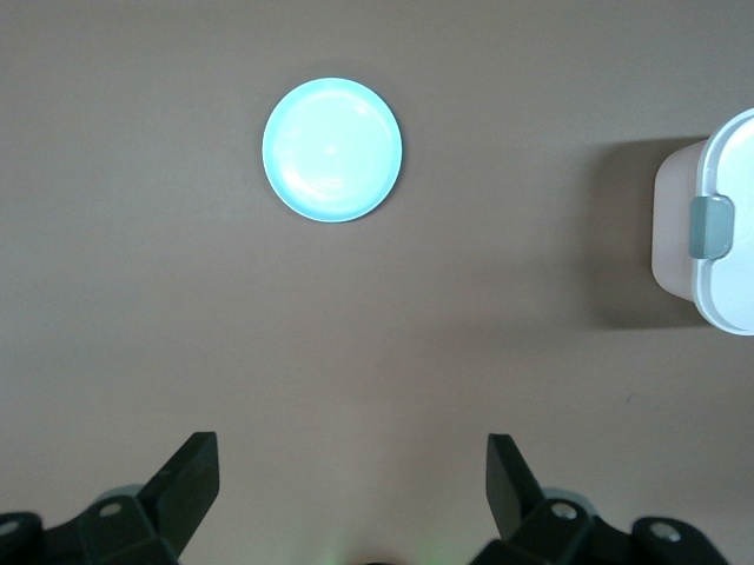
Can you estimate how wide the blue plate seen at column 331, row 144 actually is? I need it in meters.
0.183 meters
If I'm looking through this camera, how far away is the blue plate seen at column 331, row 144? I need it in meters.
0.611 meters
